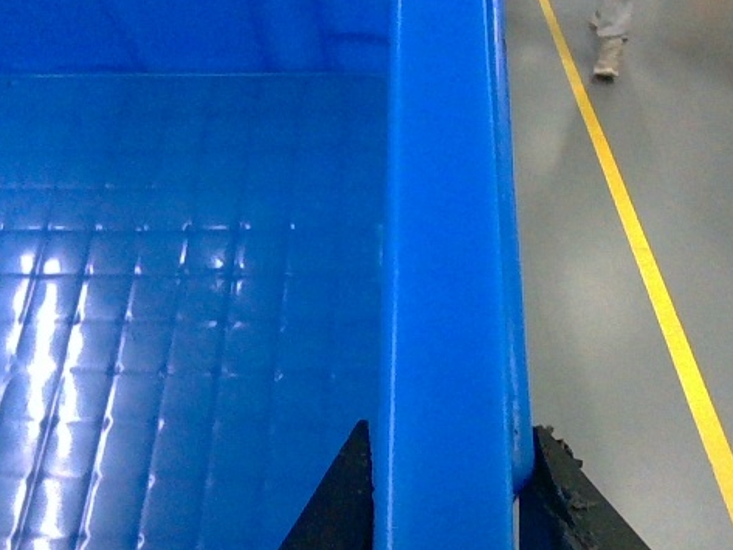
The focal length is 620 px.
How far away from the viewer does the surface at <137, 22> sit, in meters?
Approximately 0.270 meters.

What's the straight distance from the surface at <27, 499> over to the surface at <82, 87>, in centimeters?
I'd say 18.7 centimeters.

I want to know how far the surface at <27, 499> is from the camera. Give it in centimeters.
Roughly 22.8 centimeters.

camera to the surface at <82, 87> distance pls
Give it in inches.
Around 11.9 inches.

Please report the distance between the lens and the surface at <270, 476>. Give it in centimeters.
Roughly 22.3 centimeters.

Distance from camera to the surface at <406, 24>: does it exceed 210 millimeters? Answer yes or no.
No

